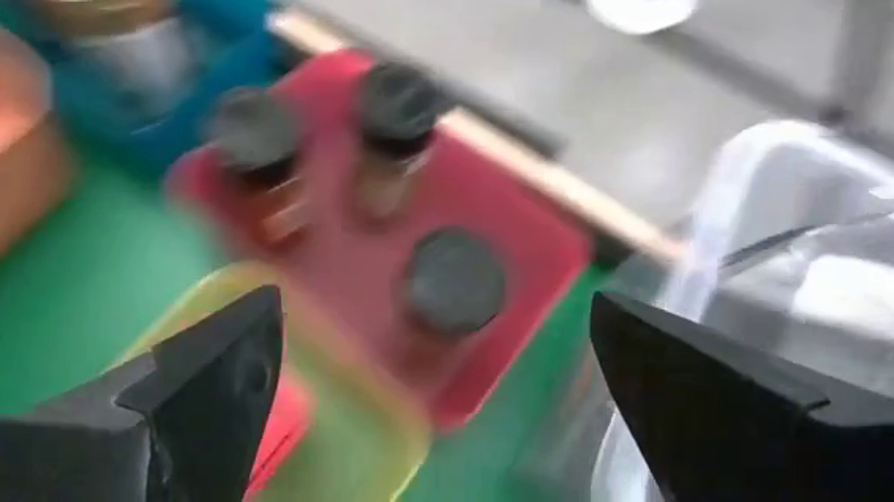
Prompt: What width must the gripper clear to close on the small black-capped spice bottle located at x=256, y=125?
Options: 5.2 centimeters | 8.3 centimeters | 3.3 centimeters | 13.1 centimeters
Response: 3.3 centimeters

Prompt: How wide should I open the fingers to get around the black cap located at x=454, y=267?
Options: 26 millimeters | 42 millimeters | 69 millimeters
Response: 42 millimeters

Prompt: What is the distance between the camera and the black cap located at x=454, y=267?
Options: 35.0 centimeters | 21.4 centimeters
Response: 21.4 centimeters

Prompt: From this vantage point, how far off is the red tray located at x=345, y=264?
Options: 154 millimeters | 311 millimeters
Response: 311 millimeters

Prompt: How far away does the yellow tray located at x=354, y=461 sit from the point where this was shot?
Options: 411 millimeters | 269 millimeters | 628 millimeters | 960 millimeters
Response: 269 millimeters

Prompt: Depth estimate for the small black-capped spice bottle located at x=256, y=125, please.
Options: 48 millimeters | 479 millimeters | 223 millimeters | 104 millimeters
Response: 223 millimeters

